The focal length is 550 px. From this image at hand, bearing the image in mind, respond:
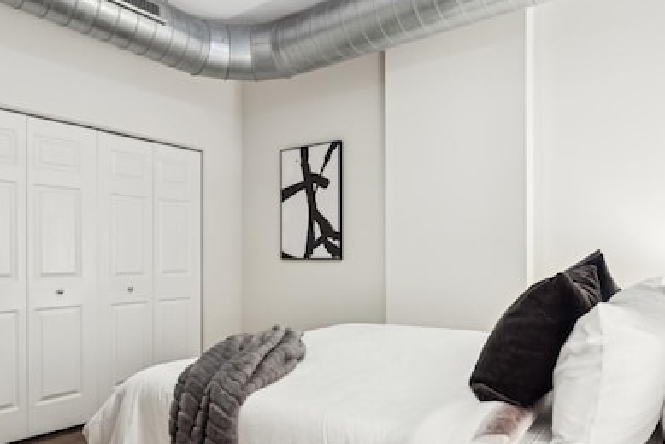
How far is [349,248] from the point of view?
159 inches

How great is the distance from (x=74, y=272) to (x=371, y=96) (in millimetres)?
2347

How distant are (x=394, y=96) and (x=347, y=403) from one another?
2576 millimetres

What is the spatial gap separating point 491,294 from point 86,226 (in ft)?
8.58

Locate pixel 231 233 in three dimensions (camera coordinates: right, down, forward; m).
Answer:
(-0.85, 0.10, 4.59)

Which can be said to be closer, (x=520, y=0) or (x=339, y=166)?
(x=520, y=0)

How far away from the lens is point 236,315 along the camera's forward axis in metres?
4.60

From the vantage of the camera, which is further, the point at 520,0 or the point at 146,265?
the point at 146,265

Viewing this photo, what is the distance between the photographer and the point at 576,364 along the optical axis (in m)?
1.31

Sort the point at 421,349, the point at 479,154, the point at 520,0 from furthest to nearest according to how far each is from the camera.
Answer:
the point at 479,154
the point at 520,0
the point at 421,349

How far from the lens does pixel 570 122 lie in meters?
3.20

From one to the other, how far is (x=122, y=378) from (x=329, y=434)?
9.18ft

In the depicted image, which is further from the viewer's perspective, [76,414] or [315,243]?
[315,243]

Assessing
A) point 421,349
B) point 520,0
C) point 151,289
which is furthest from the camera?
point 151,289

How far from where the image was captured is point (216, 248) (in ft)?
14.6

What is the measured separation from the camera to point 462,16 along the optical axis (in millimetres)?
2994

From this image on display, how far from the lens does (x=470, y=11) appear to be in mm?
2952

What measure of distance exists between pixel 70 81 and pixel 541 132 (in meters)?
2.93

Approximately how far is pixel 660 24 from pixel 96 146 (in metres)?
3.41

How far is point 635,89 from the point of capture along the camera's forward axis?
3007mm

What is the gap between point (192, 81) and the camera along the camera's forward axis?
4.31 metres

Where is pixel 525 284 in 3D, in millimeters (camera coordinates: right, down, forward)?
(1106, 363, 3134)

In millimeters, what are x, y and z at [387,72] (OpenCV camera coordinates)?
(366, -996, 3768)
